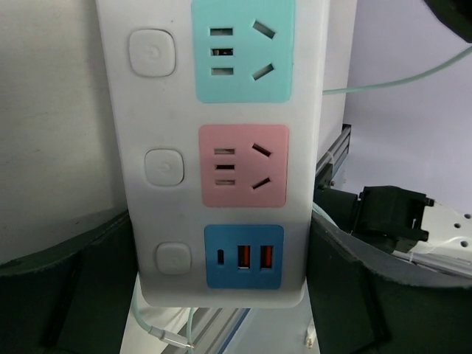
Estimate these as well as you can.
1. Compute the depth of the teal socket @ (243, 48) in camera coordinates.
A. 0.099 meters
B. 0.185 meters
A.
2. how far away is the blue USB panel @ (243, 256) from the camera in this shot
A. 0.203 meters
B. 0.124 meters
B.
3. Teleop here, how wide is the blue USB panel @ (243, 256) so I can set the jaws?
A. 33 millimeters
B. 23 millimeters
A.
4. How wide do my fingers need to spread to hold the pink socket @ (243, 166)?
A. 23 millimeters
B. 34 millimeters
B.
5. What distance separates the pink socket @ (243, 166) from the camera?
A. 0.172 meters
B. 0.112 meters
B.
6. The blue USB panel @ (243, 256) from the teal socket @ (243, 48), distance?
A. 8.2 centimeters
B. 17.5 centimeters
A.
